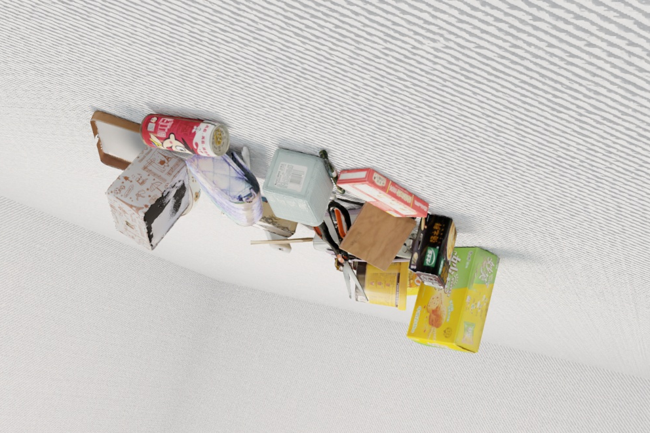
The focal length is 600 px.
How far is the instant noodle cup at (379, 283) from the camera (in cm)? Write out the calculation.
Edge pixels: (357, 277), (407, 277)
Physical span across the line of sight ≈ 11.2 cm
Span in pixels = 407 − 357 = 50 px
Distance from the camera = focal length × physical span / span in pixels = 600 × 11.2 / 50 = 134.4 cm
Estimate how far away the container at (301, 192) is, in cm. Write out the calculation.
Edge pixels: (307, 153), (288, 220)
Physical span across the line of sight ≈ 11.3 cm
Span in pixels = √((307 − 288)² + (220 − 153)²) = 70 px
Distance from the camera = focal length × physical span / span in pixels = 600 × 11.3 / 70 = 96.9 cm
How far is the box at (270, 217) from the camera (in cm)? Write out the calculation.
Edge pixels: (261, 203), (295, 230)
Physical span across the line of sight ≈ 9.6 cm
Span in pixels = √((295 − 261)² + (230 − 203)²) = 43 px
Distance from the camera = focal length × physical span / span in pixels = 600 × 9.6 / 43 = 134.0 cm
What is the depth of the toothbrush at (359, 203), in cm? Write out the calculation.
Edge pixels: (334, 194), (416, 218)
Physical span across the line of sight ≈ 15.7 cm
Span in pixels = √((416 − 334)² + (218 − 194)²) = 85 px
Distance from the camera = focal length × physical span / span in pixels = 600 × 15.7 / 85 = 110.8 cm
